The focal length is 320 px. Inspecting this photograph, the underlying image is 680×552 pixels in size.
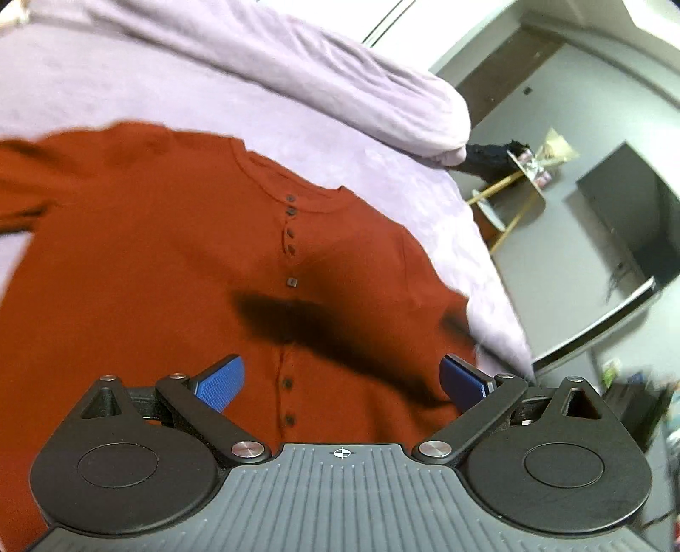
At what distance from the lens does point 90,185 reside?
8.59 inches

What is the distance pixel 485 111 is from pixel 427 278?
3.269 m

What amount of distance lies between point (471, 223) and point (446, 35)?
1748 millimetres

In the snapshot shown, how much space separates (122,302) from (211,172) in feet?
0.637

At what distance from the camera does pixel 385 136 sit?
767mm

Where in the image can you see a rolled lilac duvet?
(340, 85)

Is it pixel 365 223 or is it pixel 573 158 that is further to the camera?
pixel 573 158

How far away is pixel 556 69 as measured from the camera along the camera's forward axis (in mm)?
2032

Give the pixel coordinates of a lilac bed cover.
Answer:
(85, 80)

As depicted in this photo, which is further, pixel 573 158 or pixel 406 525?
pixel 573 158

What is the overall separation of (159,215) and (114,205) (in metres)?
0.045

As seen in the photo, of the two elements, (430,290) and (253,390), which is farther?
(430,290)

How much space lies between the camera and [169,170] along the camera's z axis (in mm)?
289

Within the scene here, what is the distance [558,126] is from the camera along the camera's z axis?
6.486 ft

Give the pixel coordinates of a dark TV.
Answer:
[628, 212]

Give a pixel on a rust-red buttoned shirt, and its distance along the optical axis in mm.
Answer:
(169, 263), 234 mm

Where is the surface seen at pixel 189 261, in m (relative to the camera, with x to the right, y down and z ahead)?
(-0.127, -0.016, 0.248)

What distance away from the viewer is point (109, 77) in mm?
320

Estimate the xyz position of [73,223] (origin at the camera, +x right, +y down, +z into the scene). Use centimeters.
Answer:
(-21.9, -4.6, 18.9)

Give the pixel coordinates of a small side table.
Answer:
[510, 191]

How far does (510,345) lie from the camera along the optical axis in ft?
1.810

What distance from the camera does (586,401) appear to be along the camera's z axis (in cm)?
6.9
